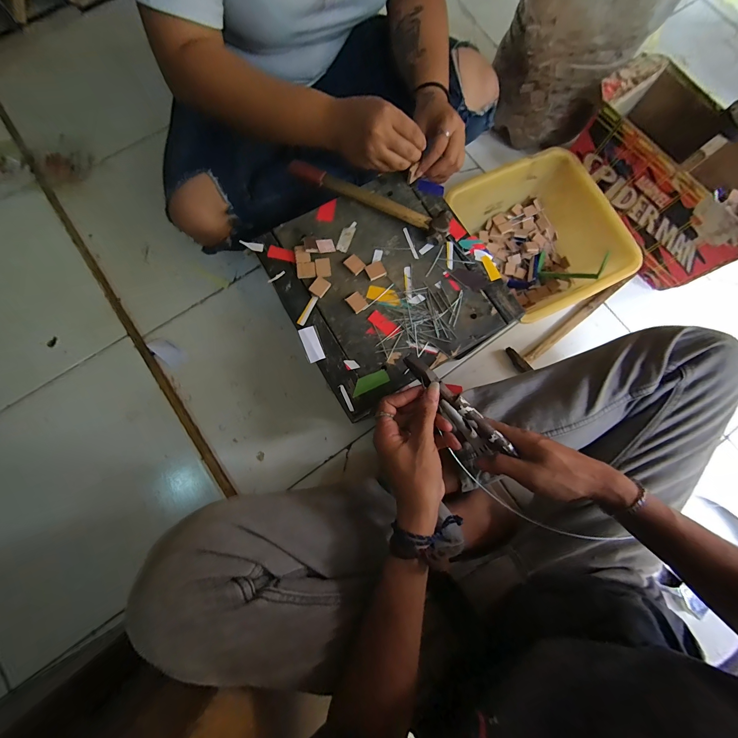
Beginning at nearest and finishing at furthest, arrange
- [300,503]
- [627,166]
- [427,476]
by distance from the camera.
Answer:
[427,476] < [300,503] < [627,166]

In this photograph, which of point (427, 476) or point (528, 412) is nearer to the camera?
point (427, 476)

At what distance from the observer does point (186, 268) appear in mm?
625

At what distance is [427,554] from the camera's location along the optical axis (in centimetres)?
30.7

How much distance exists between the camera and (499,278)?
43.4 centimetres

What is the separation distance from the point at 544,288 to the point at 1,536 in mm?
1090

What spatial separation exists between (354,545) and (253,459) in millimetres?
290

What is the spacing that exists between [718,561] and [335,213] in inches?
22.02

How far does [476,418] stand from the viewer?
35.5 centimetres

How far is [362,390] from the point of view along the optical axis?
39.6cm

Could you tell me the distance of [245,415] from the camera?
0.580 meters

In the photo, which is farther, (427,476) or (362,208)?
(362,208)

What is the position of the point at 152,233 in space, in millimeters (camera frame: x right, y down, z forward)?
(-431, -270, 629)

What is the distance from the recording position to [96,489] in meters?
0.530

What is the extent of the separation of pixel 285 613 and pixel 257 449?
321mm

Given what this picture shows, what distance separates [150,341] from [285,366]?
0.832 feet

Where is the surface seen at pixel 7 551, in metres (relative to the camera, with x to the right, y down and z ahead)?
(-0.634, 0.320, 0.555)

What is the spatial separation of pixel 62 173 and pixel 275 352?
1.821 ft

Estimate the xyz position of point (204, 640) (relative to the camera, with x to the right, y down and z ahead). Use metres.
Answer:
(-0.136, 0.224, 0.262)

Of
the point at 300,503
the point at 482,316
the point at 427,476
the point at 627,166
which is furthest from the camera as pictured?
the point at 627,166

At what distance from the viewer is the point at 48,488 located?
60.9 centimetres

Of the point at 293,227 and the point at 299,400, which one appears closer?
the point at 293,227

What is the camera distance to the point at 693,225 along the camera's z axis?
0.540m
